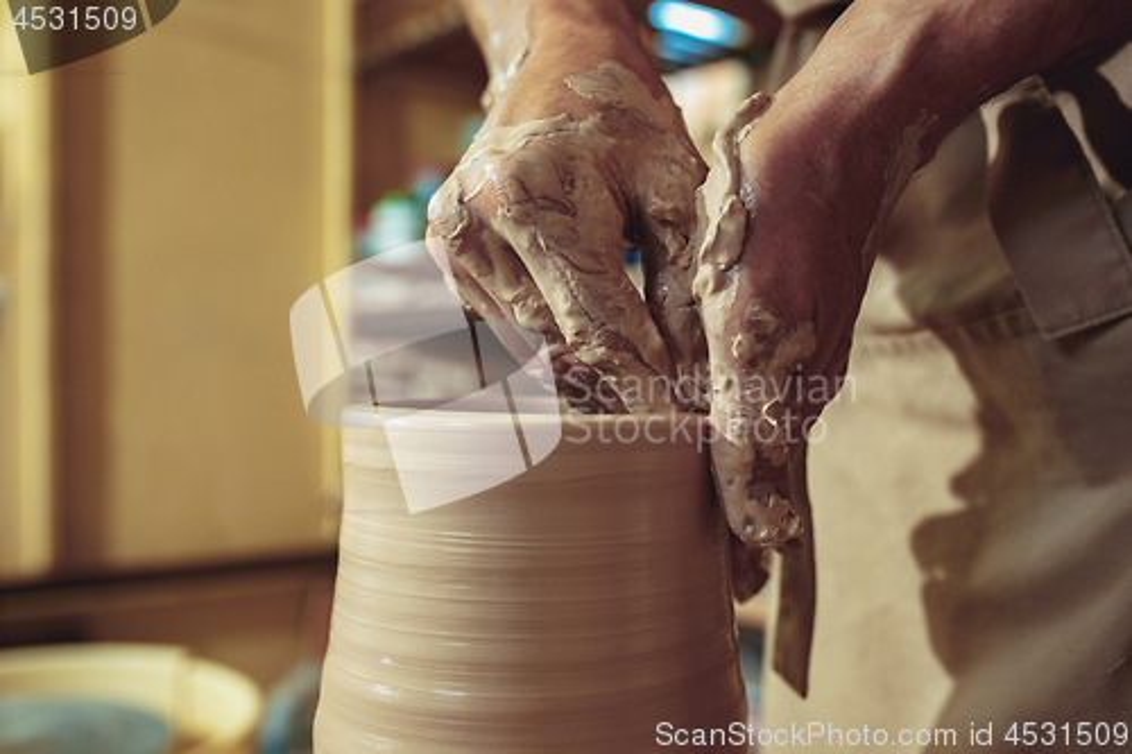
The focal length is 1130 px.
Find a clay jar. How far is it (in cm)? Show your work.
Position in the image: (533, 594)
Endpoints: (333, 626), (727, 567)
Size in pixels = √((727 − 333)² + (626 − 567)²) = 398 px
Actual size ≈ 15.0 cm
Depth = focal length × actual size / size in pixels = 1130 × 15.0 / 398 = 42.6 cm
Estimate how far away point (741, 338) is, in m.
0.430
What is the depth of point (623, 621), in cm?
42.9
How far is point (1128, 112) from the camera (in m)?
0.535
